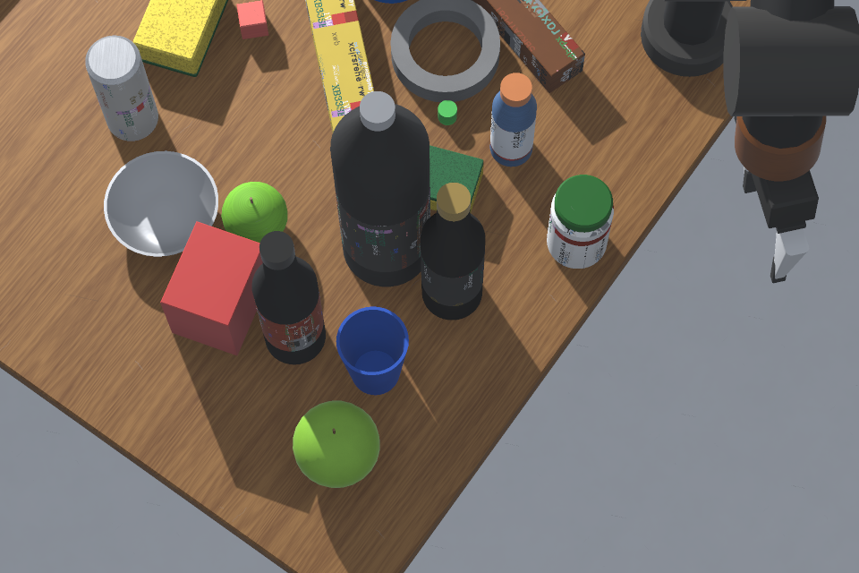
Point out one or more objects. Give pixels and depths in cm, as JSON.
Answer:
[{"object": "can", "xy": [122, 88], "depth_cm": 184.2}, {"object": "jar", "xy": [580, 221], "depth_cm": 180.4}]

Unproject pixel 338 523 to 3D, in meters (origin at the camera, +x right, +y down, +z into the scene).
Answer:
(-0.086, 0.224, 1.811)

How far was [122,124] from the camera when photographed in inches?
75.39

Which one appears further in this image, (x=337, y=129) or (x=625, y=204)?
(x=625, y=204)

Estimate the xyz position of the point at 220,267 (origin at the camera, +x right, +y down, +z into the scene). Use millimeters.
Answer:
(-197, -18, 1811)

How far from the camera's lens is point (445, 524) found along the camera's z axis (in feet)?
9.054

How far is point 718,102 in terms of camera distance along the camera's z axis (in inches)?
77.42

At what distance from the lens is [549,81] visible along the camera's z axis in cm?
194.8

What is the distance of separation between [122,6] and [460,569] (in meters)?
1.071

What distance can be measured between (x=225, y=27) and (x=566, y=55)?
1.179 feet

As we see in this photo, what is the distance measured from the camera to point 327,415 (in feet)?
5.817

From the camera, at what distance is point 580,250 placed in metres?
1.850

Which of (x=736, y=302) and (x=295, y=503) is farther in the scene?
(x=736, y=302)

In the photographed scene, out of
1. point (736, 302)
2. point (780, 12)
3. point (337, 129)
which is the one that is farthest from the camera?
point (736, 302)

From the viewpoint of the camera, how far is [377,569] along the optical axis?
5.889 feet

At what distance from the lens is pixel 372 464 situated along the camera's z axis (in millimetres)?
1786

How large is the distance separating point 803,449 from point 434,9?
1.111 metres

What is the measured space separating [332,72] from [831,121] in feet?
4.184
